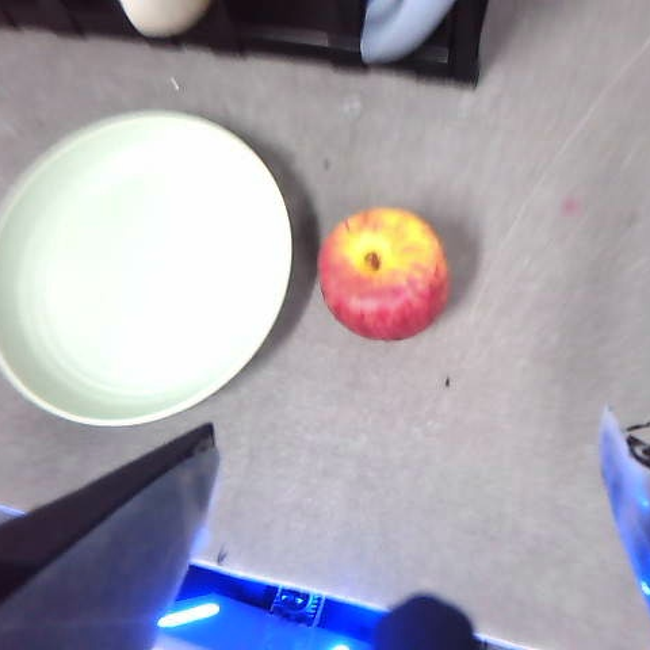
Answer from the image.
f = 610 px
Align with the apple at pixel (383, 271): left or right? left
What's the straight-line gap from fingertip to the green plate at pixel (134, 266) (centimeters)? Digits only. 32.8
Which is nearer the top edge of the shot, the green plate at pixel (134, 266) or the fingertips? the green plate at pixel (134, 266)
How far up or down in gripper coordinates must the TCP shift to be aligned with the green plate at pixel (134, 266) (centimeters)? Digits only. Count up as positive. -3.7
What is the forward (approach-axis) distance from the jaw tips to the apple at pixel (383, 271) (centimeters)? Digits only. 18.9
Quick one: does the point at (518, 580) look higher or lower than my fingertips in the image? lower
